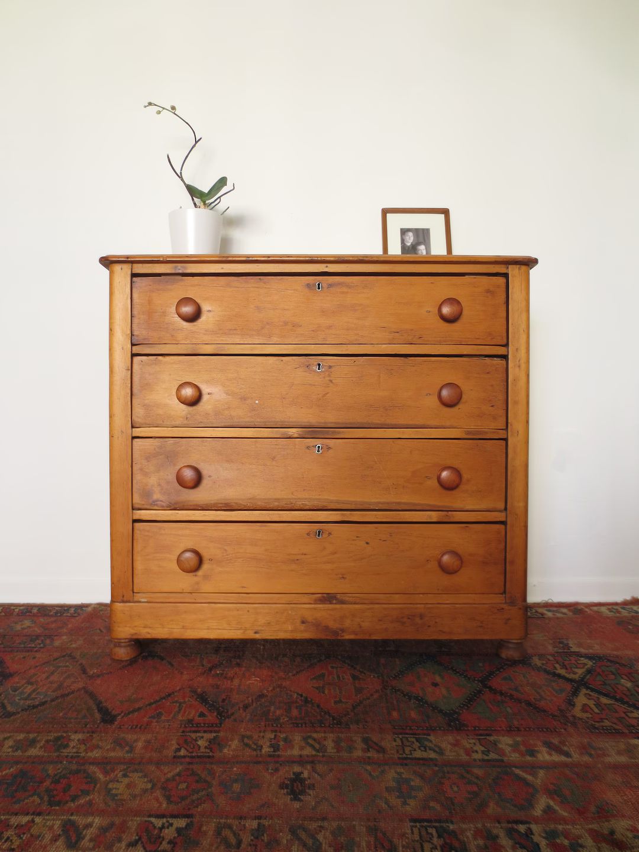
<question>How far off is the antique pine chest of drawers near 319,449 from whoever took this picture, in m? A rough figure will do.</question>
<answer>The camera is 1.22 metres from the antique pine chest of drawers near 319,449.</answer>
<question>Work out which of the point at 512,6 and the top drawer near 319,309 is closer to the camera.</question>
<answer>The top drawer near 319,309 is the nearer one.</answer>
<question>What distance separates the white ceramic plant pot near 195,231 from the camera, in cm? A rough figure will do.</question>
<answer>Approximately 140 centimetres.</answer>
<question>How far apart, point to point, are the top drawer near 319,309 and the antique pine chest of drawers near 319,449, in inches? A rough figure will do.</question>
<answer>My estimate is 12 inches.</answer>
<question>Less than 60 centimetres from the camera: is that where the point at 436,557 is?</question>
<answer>No</answer>
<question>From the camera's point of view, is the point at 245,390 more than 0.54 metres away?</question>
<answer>Yes</answer>
